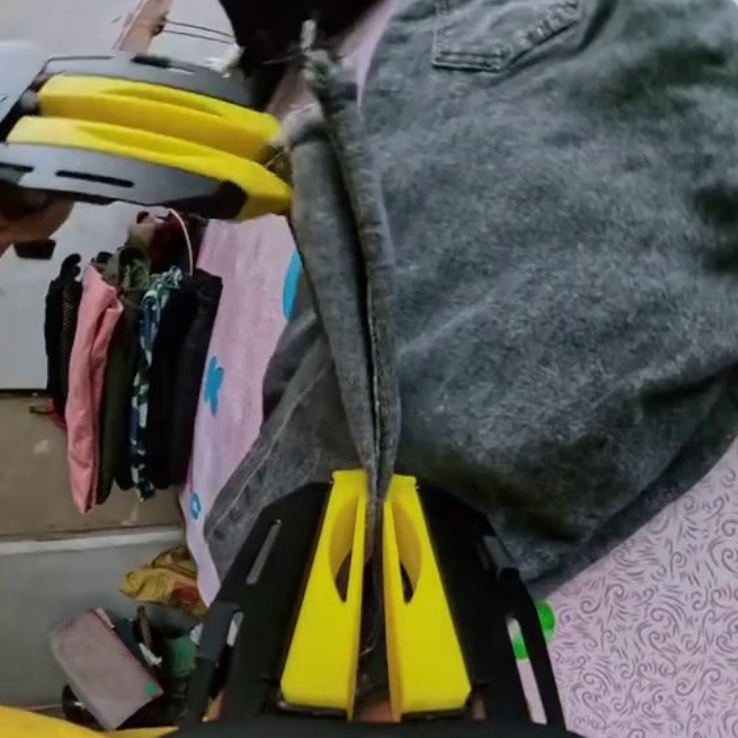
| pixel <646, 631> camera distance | 104 millimeters |
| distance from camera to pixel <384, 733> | 34 millimeters |
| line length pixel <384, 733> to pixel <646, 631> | 152 millimeters |
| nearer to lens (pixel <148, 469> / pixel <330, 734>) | pixel <330, 734> |
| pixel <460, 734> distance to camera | 33 millimeters |
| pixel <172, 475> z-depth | 532 millimeters |
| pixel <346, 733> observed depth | 34 millimeters |
